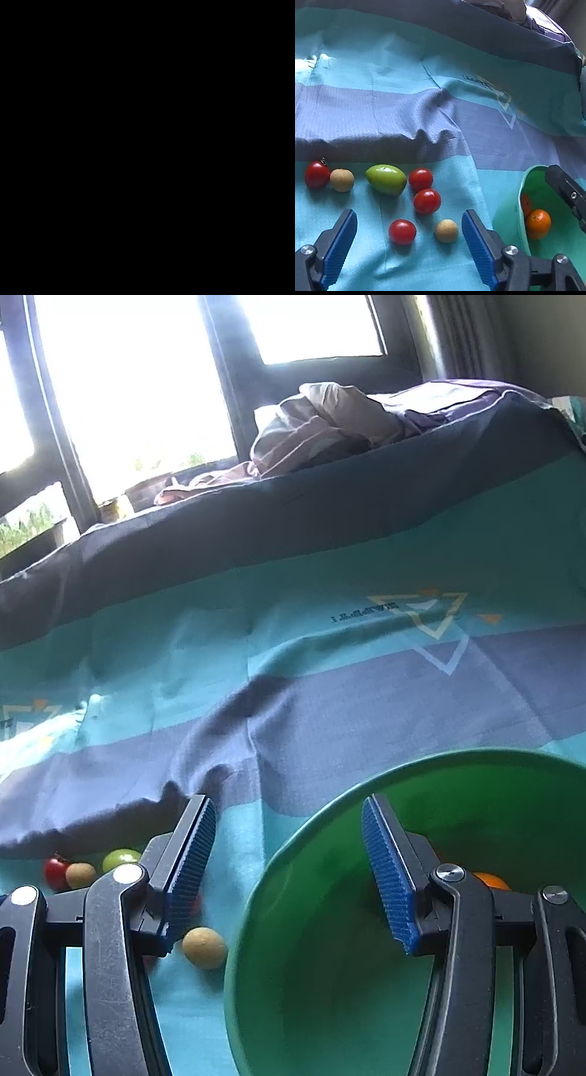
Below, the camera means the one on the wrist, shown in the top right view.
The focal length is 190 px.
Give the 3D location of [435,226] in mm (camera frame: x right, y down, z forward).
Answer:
(-4, 92, 201)

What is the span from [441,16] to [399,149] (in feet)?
1.407

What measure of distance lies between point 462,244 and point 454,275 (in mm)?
38

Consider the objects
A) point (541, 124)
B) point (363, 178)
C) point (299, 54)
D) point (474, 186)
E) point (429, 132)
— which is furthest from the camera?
point (541, 124)

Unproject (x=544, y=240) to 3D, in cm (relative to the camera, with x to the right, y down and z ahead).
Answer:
(18.6, 15.2, 25.5)

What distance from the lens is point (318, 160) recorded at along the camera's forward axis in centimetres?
17.4

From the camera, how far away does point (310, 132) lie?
17.1cm

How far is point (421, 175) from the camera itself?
215 mm

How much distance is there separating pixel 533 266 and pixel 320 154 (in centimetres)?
21.1

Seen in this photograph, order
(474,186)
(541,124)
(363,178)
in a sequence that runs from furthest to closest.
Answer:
(541,124)
(474,186)
(363,178)

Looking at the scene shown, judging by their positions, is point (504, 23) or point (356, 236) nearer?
point (356, 236)

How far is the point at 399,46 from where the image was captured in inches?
15.39

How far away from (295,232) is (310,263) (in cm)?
11.7

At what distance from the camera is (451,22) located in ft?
1.489

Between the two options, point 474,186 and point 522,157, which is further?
point 522,157

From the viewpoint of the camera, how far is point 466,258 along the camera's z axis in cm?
18.6

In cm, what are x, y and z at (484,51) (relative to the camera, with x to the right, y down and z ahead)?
(14.9, -29.8, 53.2)

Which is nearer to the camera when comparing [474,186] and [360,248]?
[360,248]

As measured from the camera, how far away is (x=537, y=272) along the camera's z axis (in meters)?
0.063

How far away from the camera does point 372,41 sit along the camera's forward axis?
1.177 feet

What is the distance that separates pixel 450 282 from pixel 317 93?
318mm

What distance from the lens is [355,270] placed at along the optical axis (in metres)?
0.129

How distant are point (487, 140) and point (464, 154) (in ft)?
0.369
